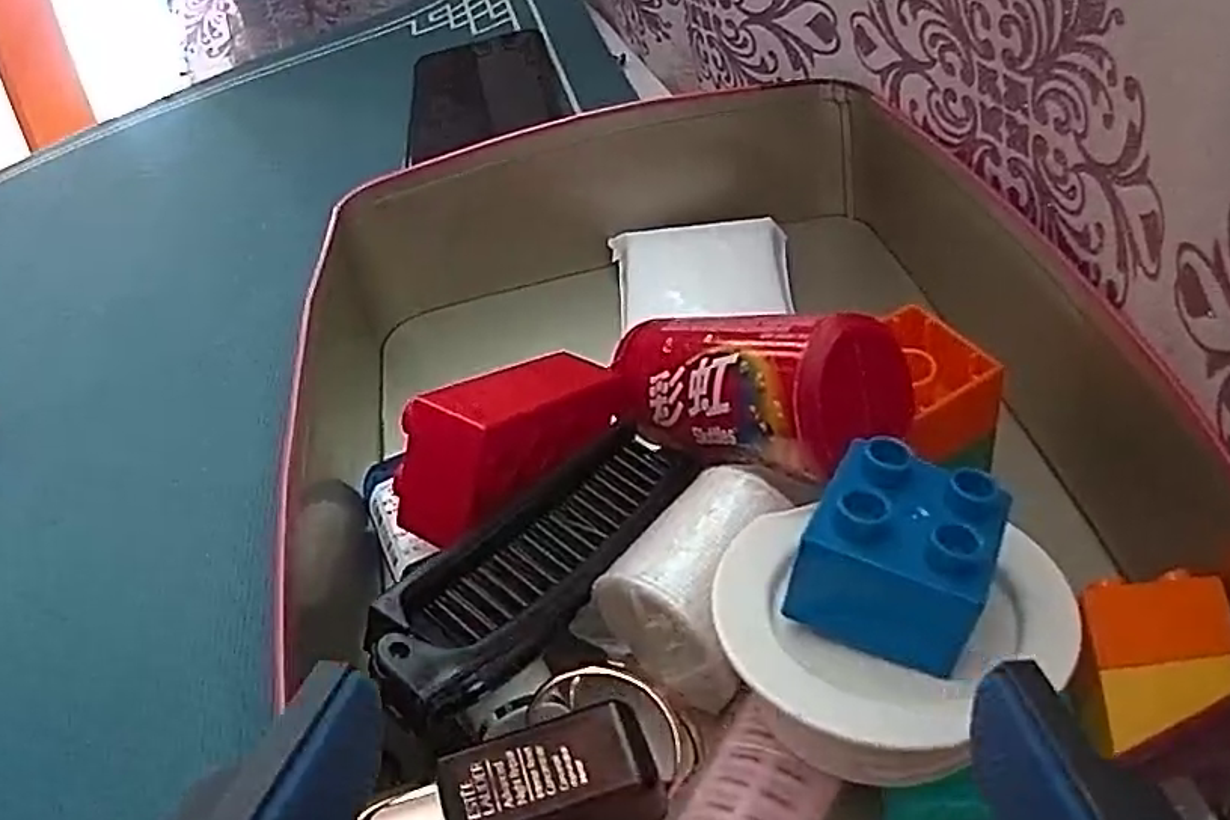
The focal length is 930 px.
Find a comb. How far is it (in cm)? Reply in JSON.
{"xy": [528, 566], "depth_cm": 19.0}
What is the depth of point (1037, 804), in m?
0.088
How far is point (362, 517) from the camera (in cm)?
23.2
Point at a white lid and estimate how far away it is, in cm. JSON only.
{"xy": [843, 700], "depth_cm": 14.2}
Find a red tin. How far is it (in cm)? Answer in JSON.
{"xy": [293, 455], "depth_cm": 19.0}
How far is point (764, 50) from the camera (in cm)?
30.9
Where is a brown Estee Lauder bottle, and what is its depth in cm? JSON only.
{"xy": [528, 787], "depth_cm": 14.5}
